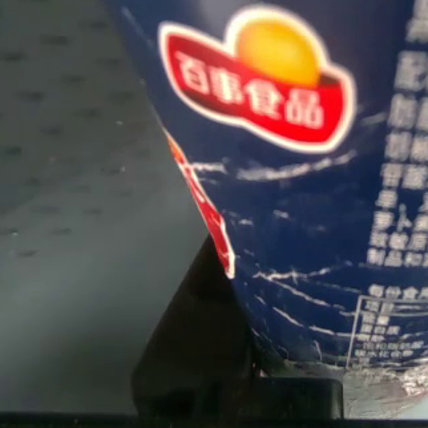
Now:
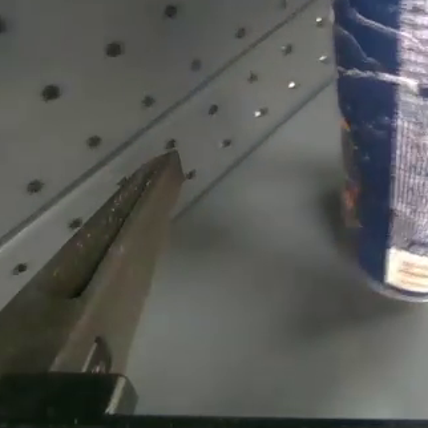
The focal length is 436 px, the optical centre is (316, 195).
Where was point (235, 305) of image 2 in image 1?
[195, 229]
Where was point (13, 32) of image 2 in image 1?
[115, 67]
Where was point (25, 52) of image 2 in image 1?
[116, 76]
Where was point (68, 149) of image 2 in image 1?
[119, 127]
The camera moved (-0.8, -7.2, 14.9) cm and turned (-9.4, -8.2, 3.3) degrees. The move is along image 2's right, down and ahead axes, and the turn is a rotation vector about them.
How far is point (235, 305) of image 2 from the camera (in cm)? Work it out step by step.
In image 1: (195, 229)
Lens distortion: small
Without the rotation = (195, 229) rotated by (9.4, 8.2, -3.3) degrees = (260, 162)
Parallax in y = 162 - 305 = -143 px
Pixels from centre = 162 - 195 = -33 px
Depth = (focal length · move down - pixels from centre · move ahead) / parallax = (436 · (-7.2) - (-33) · 14.9) / (-143) = (-3139.2 - (-491.7)) / (-143) = -2647.5 / (-143) = 18.5 cm
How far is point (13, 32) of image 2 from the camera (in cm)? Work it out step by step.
In image 1: (115, 67)
Lens distortion: small
Without the rotation = (115, 67) rotated by (9.4, 8.2, -3.3) degrees = (168, 5)
Parallax in x = 168 - 13 = 155 px
Pixels from centre = 168 - 316 = -148 px
Depth = (focal length · move right - pixels from centre · move ahead) / parallax = (436 · (-0.8) - (-148) · 14.9) / 155 = (-348.8 - (-2205.2)) / 155 = 1856.4 / 155 = 12.0 cm
